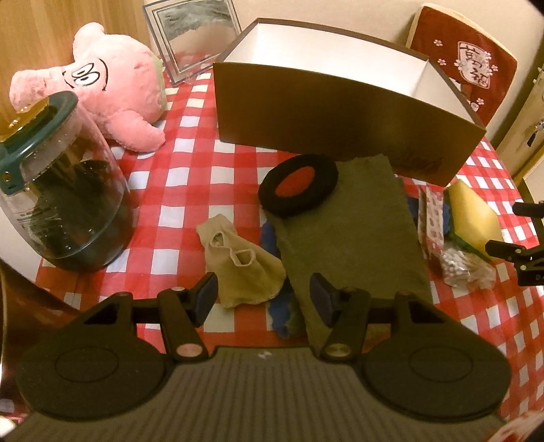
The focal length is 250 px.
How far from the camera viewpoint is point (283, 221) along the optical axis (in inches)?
9.83

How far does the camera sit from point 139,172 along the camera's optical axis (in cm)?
30.0

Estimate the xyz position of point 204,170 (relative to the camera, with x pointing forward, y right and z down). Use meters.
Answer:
(0.305, -0.074, -0.058)

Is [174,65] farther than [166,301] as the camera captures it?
Yes

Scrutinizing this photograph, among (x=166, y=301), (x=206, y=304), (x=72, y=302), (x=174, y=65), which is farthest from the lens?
(x=174, y=65)

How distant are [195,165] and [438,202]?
0.300 meters

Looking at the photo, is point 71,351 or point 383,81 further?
point 383,81

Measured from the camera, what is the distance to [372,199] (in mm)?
241

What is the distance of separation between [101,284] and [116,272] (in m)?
0.022

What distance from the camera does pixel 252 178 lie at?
0.304 metres

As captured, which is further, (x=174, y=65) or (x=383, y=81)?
(x=383, y=81)

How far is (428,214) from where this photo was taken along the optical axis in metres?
0.229

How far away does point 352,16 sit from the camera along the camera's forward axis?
45.6 cm

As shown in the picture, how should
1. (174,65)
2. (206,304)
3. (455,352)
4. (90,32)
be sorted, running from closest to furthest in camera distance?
1. (455,352)
2. (206,304)
3. (90,32)
4. (174,65)

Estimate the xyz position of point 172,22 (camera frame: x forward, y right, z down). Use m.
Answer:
(0.344, -0.169, -0.358)

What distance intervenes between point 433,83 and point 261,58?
1.111 ft

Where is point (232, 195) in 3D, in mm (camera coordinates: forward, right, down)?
(288, -37, -25)

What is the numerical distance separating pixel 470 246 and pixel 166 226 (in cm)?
35.1

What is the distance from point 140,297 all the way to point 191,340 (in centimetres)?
18.5

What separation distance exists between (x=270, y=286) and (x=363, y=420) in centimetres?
18.6

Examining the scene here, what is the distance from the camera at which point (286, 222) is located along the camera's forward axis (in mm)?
249

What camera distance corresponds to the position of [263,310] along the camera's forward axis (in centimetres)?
21.9

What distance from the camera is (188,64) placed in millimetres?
413
